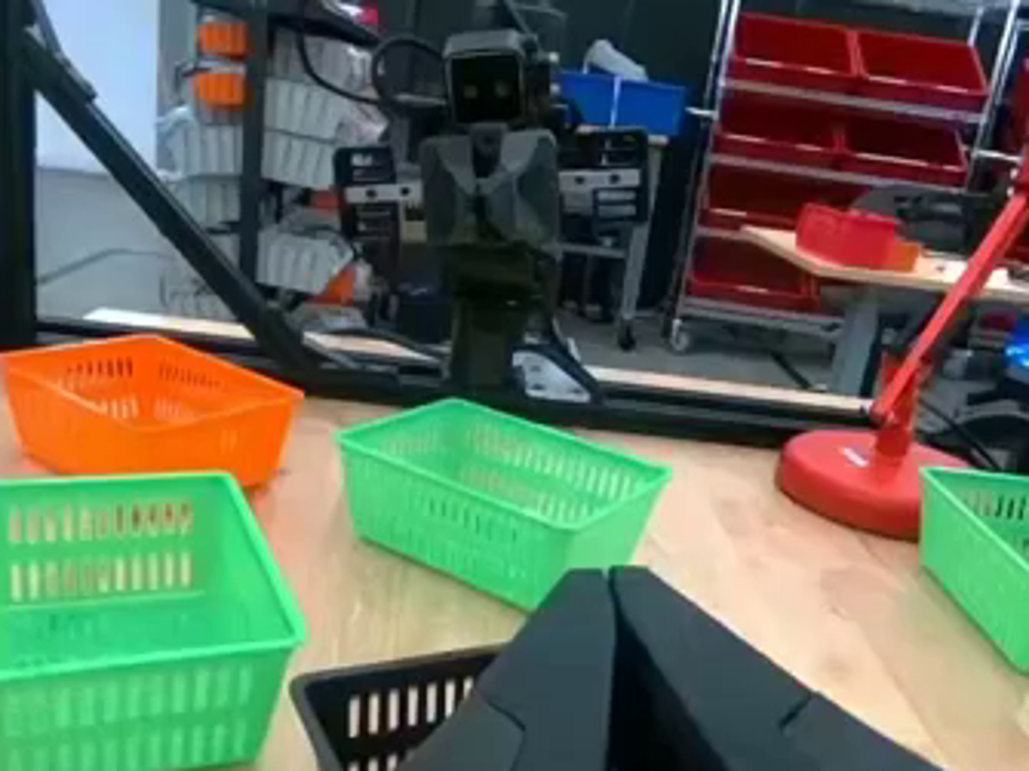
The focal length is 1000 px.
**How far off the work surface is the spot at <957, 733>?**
It's 0.0 in up.

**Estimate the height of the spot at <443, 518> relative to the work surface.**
It's 1.3 in up.

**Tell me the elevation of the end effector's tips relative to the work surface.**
The tips are 7.2 in up.

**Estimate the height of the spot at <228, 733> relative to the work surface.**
It's 0.8 in up.

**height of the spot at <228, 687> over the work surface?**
Its height is 1.6 in.

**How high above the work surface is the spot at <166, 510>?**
It's 1.6 in up.

